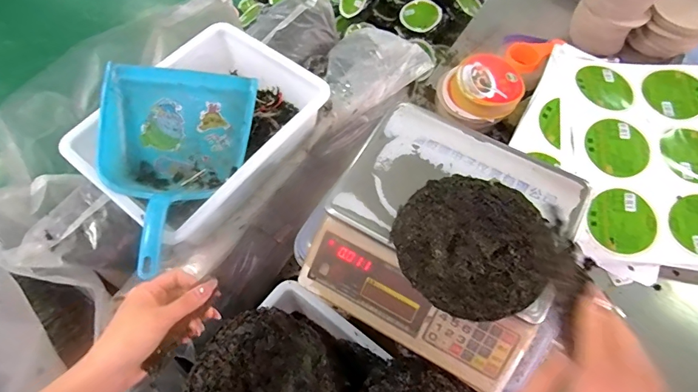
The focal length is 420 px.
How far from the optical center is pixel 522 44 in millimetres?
1016

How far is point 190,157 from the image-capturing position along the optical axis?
695 millimetres

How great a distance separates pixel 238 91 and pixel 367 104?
239mm

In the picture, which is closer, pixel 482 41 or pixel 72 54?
pixel 72 54

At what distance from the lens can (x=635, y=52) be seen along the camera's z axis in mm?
1067

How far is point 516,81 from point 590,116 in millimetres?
177

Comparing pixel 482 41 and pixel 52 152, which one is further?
pixel 482 41

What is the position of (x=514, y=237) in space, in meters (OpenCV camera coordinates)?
(0.216, 0.054, 0.553)

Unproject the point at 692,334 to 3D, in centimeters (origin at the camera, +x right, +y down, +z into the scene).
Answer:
(65.1, 26.2, 80.3)

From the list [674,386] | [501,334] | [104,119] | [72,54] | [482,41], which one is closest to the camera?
[501,334]

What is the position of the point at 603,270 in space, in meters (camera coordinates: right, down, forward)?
(0.506, 0.148, 0.841)

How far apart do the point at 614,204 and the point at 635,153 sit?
0.400 feet

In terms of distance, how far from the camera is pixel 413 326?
59.2 cm

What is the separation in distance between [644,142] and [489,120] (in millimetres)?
334

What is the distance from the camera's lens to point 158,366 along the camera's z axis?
0.41 metres

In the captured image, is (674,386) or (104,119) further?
(674,386)

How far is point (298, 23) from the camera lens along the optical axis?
898 millimetres

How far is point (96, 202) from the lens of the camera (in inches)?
27.50

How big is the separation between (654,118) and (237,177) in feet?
2.93

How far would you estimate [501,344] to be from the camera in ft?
1.84

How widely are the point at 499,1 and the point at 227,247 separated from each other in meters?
0.99

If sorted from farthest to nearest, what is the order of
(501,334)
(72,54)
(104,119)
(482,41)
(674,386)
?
(482,41) → (72,54) → (674,386) → (104,119) → (501,334)

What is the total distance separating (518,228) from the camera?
559mm
